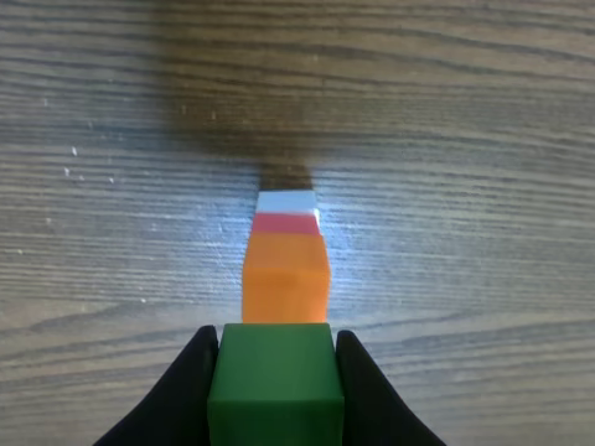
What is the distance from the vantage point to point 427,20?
0.542 feet

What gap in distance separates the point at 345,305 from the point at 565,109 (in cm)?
13.3

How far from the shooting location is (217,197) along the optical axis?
0.188 meters

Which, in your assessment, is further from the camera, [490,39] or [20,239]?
[20,239]

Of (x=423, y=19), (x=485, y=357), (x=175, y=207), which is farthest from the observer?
(x=485, y=357)

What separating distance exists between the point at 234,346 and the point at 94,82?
0.454ft

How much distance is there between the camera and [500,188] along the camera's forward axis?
7.56 inches

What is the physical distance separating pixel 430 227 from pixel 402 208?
18 mm

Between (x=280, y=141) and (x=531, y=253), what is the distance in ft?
0.444

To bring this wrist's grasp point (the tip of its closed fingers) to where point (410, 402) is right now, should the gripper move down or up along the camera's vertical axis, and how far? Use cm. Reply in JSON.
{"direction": "down", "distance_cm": 7.2}

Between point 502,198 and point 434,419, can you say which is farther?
point 434,419

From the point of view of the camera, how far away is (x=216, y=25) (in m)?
0.162

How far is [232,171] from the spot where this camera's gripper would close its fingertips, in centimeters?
10.4

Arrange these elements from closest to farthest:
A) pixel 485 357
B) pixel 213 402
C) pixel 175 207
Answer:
pixel 213 402, pixel 175 207, pixel 485 357

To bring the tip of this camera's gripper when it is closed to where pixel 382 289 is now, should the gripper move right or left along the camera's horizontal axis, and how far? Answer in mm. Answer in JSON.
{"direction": "right", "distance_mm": 47}

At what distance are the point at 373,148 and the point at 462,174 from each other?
0.143ft

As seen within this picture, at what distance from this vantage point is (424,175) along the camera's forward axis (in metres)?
0.188

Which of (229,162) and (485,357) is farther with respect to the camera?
(485,357)

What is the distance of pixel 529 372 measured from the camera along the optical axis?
0.759ft

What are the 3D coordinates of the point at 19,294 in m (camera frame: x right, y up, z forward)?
(-0.144, -0.037, 0.202)

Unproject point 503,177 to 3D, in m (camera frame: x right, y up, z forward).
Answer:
(0.094, 0.021, 0.190)

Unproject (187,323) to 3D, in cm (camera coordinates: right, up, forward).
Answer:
(-5.8, -5.3, 21.2)

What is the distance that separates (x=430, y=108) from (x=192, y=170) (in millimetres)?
108

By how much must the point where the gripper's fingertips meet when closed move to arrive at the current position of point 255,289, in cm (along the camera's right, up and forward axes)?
(-0.8, 1.2, 2.1)

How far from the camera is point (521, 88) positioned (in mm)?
176

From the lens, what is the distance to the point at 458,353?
0.225 m

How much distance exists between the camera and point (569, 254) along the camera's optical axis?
20.6 cm
